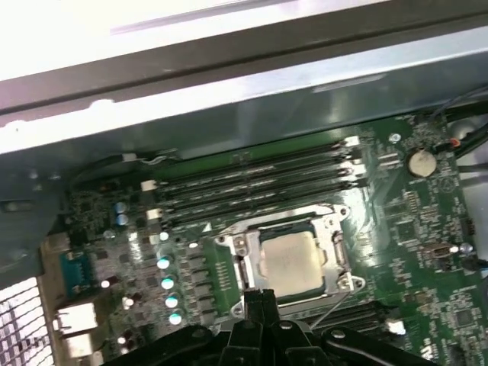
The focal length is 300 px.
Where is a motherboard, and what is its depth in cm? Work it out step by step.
Pixel: (346, 220)
Edge pixels: (67, 235), (472, 240)
Span in the image = √((472 − 67)² + (240 − 235)²) = 405 px
True span ≈ 29.8 cm
Distance = focal length × true span ÷ span in the image = 300 × 29.8 ÷ 405 = 22.1 cm
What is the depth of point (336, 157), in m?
0.23
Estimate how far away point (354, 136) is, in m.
0.22
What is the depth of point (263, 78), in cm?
8.0
